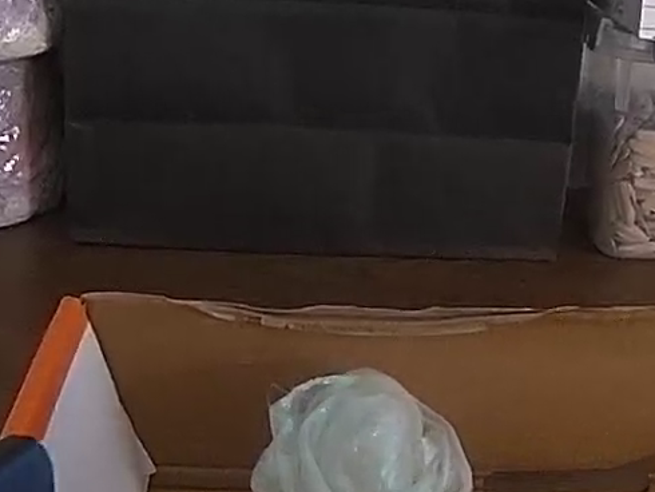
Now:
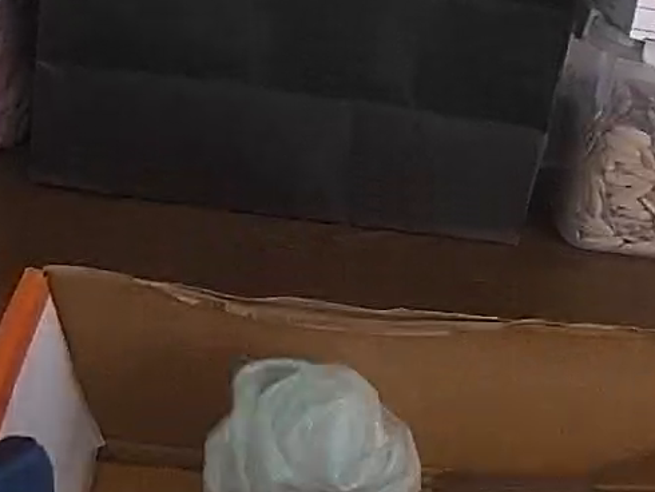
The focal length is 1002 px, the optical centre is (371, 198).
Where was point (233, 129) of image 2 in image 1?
[263, 171]
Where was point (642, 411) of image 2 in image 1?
out of view
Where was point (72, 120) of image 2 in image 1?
[105, 178]
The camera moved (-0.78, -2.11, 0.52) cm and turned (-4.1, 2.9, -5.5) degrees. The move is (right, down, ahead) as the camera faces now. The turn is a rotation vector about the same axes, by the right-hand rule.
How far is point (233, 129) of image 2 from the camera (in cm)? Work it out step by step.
In image 1: (263, 171)
Lens distortion: small
Corrected for the turn = (263, 171) rotated by (4.1, -2.9, 5.5) degrees = (217, 86)
Shift in y = 86 − 129 = -43 px
Pixels from centre = 86 − 198 = -112 px
Depth = (focal length × move down − pixels from centre × move ahead) / shift = (1002 × (-2.11) − (-112) × 0.52) / (-43) = (-2114.22 − (-58.24)) / (-43) = -2055.98 / (-43) = 47.8 cm
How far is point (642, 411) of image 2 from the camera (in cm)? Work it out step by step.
In image 1: out of view, so can't triangulate
Depth by eye ≈ 32.5 cm
